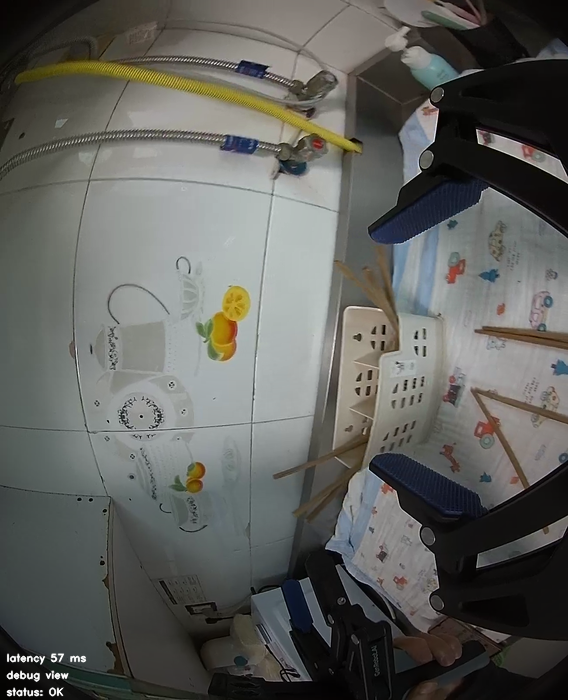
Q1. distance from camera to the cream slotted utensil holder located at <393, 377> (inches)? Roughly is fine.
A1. 11 inches.

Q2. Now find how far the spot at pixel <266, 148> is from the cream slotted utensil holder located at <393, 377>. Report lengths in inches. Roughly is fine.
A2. 13 inches.

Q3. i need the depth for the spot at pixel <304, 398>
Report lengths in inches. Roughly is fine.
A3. 17 inches.

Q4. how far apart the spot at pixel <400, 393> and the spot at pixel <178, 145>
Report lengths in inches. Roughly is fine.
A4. 16 inches.

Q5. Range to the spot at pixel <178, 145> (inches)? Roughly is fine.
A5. 10 inches.

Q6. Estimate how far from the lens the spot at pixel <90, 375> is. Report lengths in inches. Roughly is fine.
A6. 11 inches.

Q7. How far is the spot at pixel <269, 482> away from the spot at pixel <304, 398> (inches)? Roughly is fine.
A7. 7 inches.

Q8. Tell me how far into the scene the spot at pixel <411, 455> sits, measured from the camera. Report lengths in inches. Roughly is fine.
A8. 15 inches.

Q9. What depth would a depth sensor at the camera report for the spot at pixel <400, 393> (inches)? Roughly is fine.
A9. 12 inches.

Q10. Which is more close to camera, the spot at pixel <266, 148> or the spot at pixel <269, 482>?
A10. The spot at pixel <266, 148>.

